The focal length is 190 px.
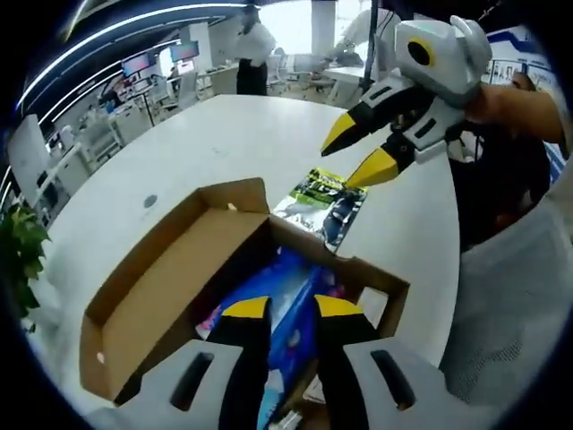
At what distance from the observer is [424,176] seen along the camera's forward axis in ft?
1.246

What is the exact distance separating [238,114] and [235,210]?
1.812 ft

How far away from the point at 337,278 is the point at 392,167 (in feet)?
0.388

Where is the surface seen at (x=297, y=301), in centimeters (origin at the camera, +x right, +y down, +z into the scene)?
(0.4, 7.8, 15.4)

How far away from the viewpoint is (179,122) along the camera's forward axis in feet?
2.121

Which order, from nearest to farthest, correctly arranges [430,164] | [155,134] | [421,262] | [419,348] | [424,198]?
[419,348]
[421,262]
[424,198]
[430,164]
[155,134]

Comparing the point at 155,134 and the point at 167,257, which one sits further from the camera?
the point at 155,134

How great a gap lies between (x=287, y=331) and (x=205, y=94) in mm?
4816

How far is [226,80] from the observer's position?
289.3 centimetres

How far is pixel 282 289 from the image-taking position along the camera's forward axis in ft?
0.548

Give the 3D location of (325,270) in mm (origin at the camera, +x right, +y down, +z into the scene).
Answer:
(32, 57, 181)

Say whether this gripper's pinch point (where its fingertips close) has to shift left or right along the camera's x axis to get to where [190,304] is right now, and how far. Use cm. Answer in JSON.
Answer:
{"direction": "left", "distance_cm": 8.4}

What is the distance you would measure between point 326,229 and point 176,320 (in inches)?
9.02

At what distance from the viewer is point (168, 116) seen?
2024mm

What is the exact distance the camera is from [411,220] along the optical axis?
0.959ft

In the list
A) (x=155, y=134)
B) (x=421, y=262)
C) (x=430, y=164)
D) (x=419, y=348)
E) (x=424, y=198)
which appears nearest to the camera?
(x=419, y=348)

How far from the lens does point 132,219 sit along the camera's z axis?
297mm

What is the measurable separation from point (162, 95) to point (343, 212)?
5.065 metres

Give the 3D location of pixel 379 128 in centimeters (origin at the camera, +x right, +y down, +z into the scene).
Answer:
(8.9, -8.8, 16.7)

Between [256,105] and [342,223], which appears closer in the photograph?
[342,223]

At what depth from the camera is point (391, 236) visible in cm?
27.3

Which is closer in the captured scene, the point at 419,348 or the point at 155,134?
the point at 419,348

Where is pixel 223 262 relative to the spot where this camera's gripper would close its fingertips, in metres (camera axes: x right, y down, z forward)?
(-0.059, -0.008, 0.030)

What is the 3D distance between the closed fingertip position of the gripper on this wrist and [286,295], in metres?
0.045

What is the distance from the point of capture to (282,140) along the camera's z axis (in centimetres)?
46.6

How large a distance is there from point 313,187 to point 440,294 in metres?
0.289

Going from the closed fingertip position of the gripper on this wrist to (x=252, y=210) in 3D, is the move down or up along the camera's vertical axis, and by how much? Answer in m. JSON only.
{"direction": "up", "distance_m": 0.053}
